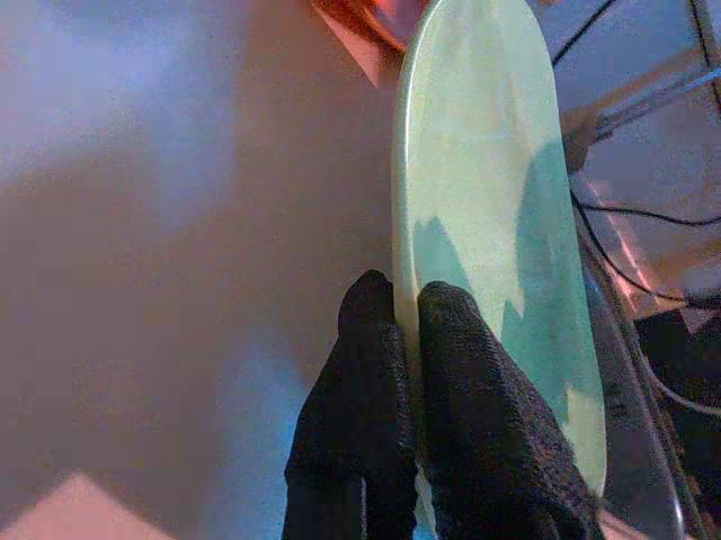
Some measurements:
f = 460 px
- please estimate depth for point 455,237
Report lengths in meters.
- 0.161 meters
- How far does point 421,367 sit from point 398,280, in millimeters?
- 16 millimeters
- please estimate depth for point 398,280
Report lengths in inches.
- 3.2 inches
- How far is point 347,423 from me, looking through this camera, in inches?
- 2.4 inches
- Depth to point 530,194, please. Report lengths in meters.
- 0.210 meters
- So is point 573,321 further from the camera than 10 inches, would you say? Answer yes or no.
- no
